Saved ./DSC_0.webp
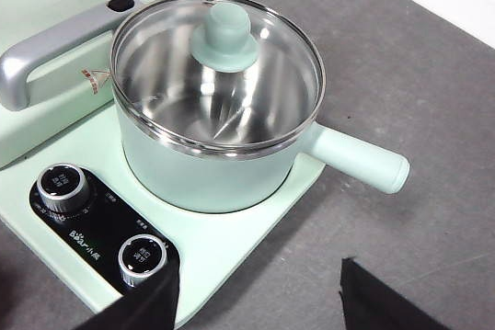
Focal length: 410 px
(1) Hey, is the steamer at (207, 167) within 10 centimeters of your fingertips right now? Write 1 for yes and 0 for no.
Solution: 0
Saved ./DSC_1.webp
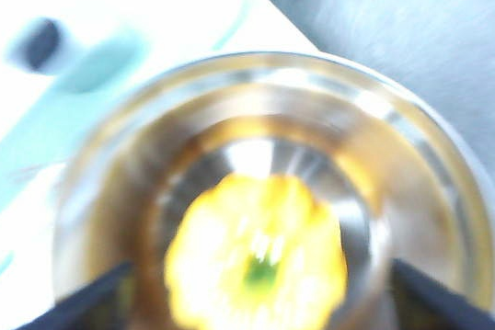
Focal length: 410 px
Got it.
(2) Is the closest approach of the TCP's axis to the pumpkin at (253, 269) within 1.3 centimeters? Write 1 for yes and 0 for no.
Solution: 0
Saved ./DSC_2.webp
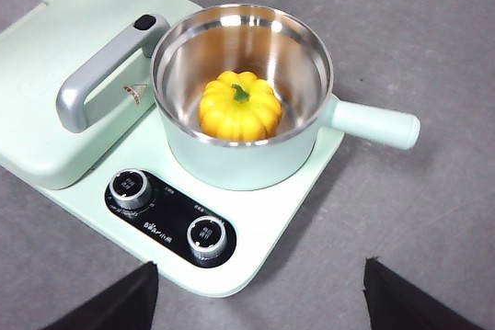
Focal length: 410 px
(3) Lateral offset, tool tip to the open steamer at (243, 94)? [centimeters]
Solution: Left 1.5 centimeters.
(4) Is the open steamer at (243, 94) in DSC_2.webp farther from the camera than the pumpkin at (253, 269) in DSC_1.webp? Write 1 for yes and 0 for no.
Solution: 1
